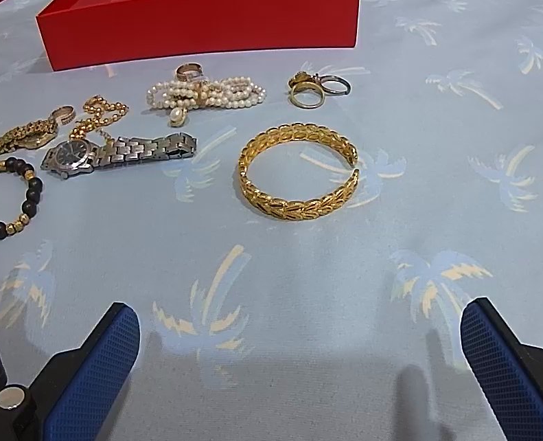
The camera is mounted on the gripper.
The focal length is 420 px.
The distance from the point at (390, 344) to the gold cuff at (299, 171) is 9.5 cm.
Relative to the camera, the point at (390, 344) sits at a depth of 13.9 cm.
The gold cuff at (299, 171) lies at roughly 20.1 cm from the camera.
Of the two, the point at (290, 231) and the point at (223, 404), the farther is the point at (290, 231).
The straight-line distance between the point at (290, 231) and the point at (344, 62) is 15.4 cm.
